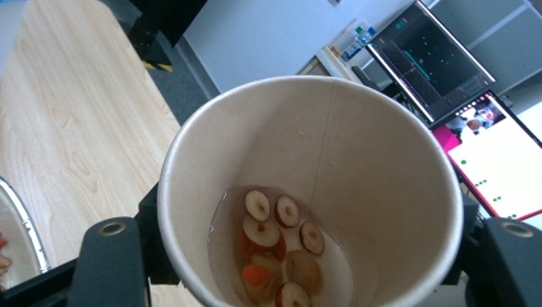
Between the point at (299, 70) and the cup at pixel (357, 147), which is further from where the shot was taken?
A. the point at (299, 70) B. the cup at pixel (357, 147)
A
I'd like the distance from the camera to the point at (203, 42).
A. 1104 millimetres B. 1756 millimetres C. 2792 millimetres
B
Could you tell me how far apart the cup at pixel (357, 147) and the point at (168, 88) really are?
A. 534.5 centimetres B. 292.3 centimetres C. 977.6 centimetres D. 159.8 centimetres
D
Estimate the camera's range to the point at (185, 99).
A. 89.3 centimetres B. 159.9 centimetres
B
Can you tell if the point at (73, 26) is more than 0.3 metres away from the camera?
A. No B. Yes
B
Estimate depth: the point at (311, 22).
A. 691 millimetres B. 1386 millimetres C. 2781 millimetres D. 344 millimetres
B
